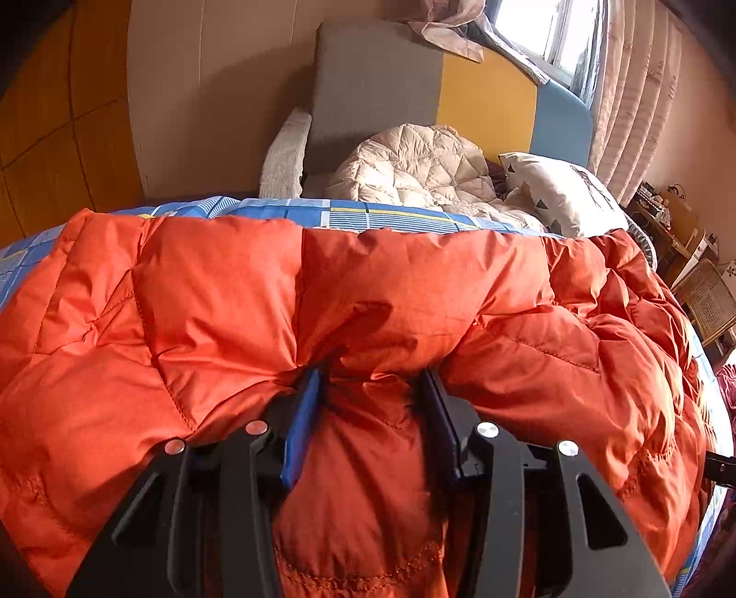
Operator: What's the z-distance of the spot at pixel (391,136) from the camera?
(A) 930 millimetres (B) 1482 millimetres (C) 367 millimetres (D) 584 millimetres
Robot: (D)
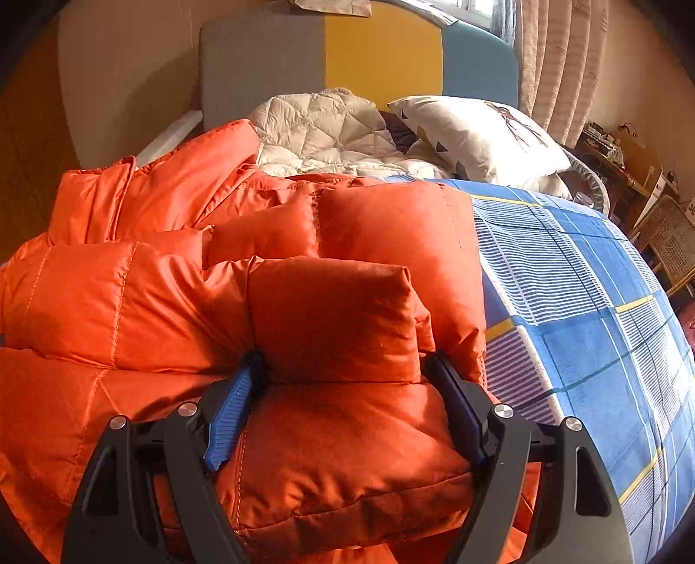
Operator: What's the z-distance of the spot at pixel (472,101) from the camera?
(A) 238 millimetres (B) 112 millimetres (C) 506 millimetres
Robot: (C)
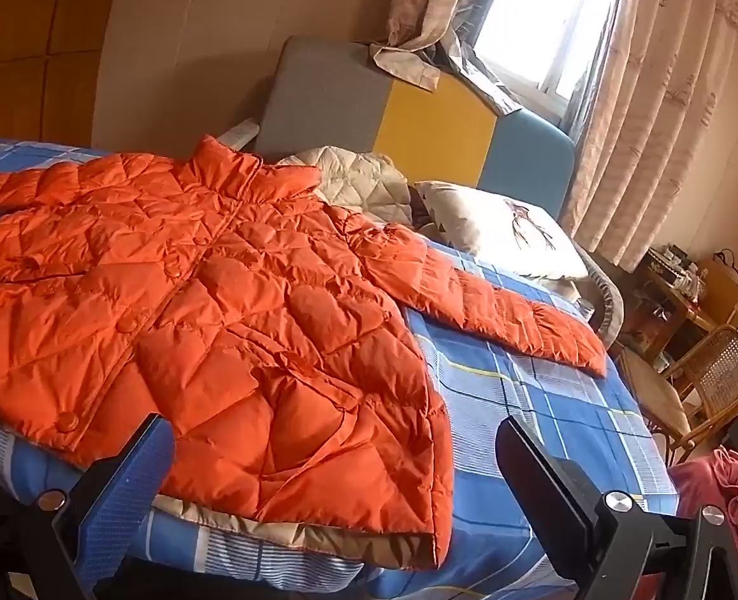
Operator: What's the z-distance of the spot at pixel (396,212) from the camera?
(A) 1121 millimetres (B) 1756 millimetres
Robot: (A)
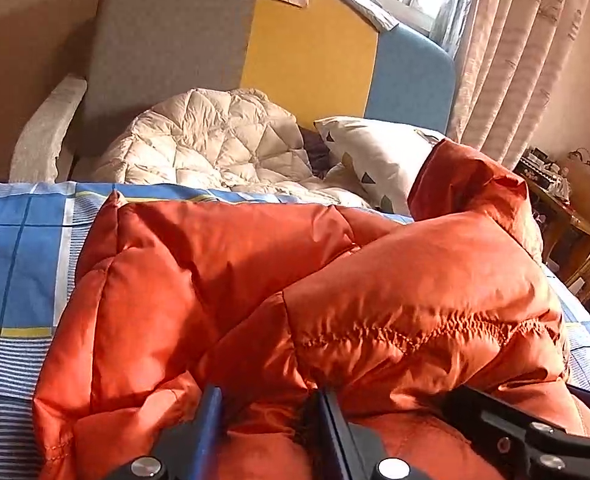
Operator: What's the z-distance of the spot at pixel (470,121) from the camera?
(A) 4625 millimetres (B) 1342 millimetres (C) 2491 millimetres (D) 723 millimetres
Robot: (B)
